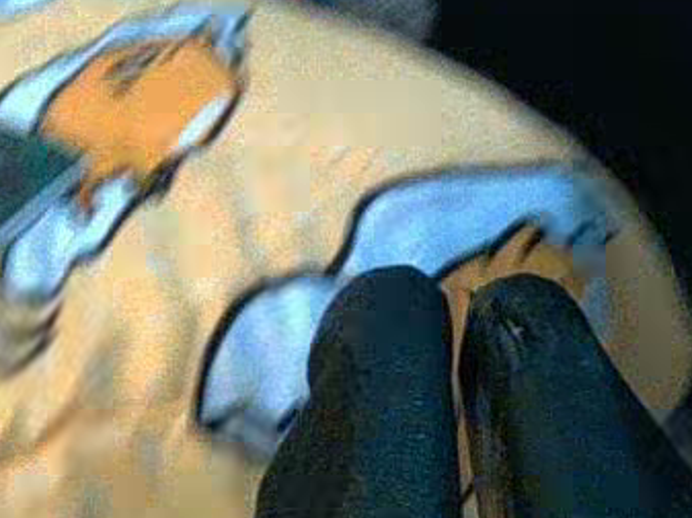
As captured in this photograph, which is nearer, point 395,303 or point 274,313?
point 395,303

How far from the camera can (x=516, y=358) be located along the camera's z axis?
2.96 inches

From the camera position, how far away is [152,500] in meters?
0.300

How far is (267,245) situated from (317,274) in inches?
0.93

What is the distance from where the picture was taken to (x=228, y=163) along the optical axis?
14.74 inches

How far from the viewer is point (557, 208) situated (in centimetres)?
45.0

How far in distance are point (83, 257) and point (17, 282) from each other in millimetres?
26

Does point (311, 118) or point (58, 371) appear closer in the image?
point (58, 371)

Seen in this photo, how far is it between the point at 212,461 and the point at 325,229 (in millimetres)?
108

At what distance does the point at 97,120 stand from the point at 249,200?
0.317 feet

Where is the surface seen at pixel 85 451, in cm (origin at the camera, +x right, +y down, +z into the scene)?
(-9.1, 6.7, 29.7)

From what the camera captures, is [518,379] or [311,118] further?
[311,118]

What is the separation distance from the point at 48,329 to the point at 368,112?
18.2 cm

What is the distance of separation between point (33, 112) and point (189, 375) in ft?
0.584

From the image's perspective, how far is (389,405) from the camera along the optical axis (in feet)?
0.230

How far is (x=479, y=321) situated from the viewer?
85 mm

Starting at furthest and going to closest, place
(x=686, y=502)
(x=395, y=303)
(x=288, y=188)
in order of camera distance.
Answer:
(x=288, y=188)
(x=395, y=303)
(x=686, y=502)

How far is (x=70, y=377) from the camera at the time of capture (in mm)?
308

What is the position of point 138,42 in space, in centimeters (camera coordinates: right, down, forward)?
(-11.2, -11.7, 45.7)

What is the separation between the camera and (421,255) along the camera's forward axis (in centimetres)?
38.0

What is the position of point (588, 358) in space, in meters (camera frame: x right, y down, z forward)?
(0.022, 0.009, 0.074)

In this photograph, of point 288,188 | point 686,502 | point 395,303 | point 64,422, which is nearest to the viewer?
point 686,502

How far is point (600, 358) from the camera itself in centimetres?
7.6
